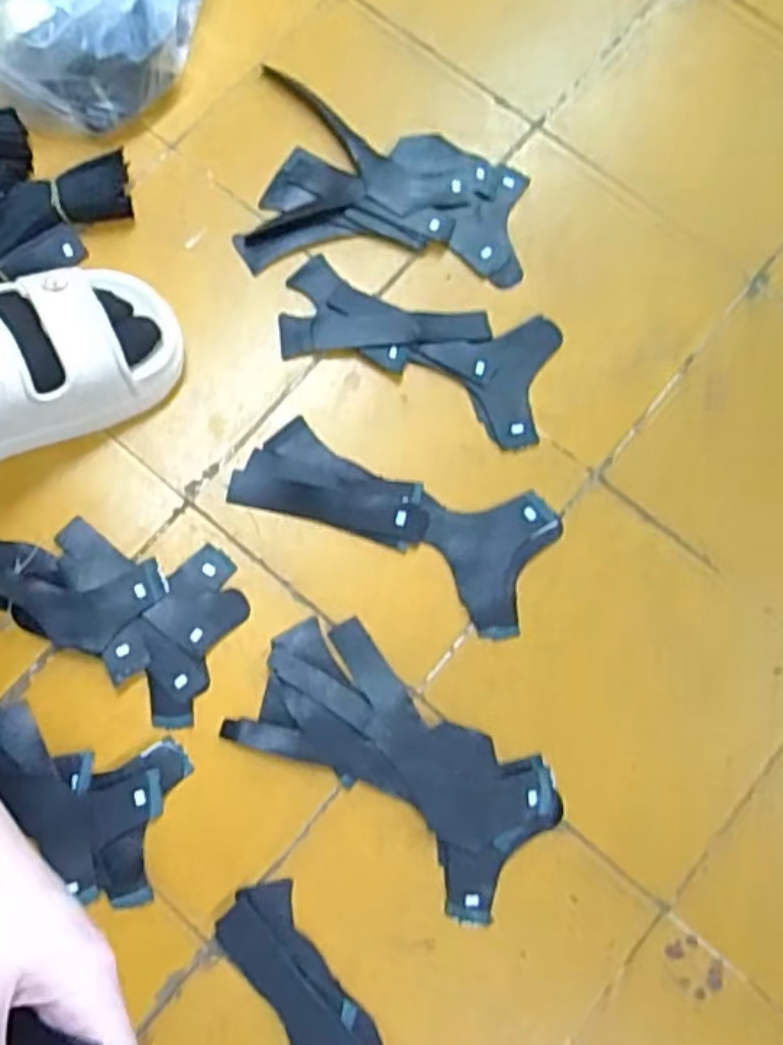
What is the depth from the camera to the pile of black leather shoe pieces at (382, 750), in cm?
52.0
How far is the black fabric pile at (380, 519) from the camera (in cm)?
56.4
